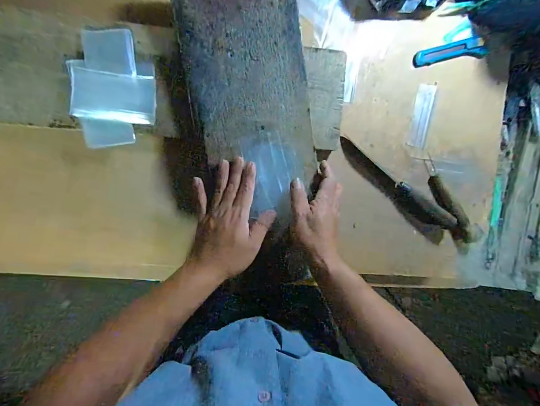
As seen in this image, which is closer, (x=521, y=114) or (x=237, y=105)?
(x=237, y=105)

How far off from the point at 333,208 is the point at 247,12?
12.07 inches

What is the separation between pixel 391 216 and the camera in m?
0.507

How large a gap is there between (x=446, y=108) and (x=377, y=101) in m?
0.130

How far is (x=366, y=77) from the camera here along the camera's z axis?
1.608 feet

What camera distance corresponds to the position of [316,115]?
45.9 centimetres

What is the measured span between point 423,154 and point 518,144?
8.47 inches

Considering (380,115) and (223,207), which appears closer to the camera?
(223,207)

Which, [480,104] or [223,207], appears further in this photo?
[480,104]

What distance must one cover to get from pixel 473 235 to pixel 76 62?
2.365ft

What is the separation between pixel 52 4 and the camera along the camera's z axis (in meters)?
0.394

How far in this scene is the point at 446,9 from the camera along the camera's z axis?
499 millimetres

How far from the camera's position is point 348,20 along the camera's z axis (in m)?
0.484

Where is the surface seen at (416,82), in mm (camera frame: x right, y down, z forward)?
(262, -215, 499)

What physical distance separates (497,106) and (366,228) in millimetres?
340

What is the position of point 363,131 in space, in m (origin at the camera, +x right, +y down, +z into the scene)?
(0.167, -0.129, 0.499)

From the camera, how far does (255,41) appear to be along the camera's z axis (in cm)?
40.5

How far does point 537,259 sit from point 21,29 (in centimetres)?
95.2

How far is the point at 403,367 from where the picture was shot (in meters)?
0.329

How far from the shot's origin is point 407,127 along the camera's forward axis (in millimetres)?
504

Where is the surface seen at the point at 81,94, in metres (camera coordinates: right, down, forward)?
(-0.264, -0.152, 0.391)
